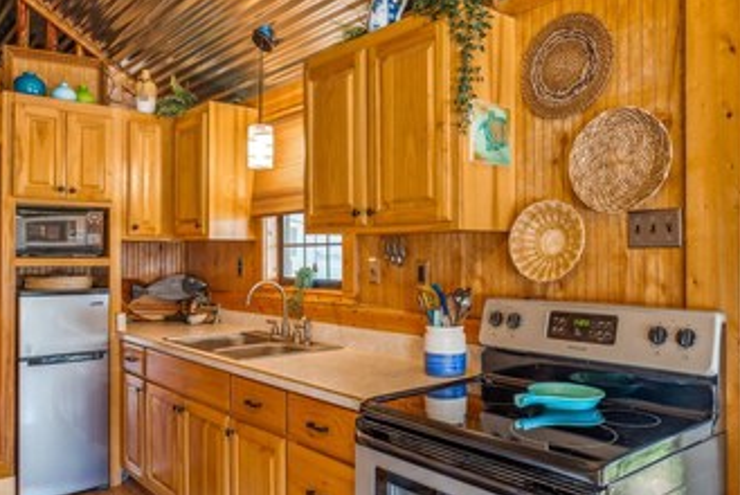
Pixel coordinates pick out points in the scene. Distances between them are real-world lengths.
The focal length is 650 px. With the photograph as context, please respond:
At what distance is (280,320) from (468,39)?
198 cm

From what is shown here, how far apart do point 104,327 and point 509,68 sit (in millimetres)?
2765

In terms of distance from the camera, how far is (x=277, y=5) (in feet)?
10.8

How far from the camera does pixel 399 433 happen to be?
1.79 meters

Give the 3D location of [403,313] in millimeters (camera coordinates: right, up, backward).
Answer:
(149, -308, -2917)

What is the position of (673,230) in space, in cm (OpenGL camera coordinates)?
(92, 5, -199)

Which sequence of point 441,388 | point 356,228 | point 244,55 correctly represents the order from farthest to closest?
point 244,55, point 356,228, point 441,388

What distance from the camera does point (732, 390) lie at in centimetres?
182

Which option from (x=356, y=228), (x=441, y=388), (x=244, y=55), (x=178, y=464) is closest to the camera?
(x=441, y=388)

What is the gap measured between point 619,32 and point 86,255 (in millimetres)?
3161

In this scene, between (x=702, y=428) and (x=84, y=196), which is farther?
(x=84, y=196)

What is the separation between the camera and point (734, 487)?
5.87 feet

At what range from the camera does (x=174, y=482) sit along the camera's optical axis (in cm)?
315

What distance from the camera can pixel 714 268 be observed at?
1.89m

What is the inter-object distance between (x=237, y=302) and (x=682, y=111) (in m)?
2.95

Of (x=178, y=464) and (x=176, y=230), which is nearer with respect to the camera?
(x=178, y=464)

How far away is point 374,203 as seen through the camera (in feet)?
8.34

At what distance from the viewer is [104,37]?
432 centimetres

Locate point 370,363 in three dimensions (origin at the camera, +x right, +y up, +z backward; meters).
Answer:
(0.00, -0.50, -2.75)

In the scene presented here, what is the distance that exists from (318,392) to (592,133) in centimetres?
127

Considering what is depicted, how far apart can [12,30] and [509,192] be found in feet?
13.0

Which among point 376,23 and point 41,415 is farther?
point 41,415

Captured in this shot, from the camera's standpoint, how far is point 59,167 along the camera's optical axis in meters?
3.80
